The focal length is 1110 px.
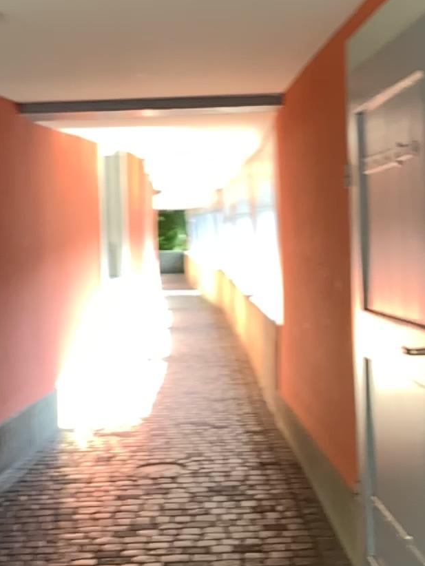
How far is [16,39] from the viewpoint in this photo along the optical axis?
4335 millimetres

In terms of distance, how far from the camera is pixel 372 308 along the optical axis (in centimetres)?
372

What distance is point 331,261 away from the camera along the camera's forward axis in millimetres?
4957

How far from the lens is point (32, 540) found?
15.2ft

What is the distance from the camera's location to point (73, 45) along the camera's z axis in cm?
456

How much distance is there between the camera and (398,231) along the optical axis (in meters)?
3.32

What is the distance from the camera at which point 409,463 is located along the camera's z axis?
10.6 feet

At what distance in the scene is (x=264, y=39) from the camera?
4.59m

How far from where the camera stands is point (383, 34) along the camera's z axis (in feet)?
11.0
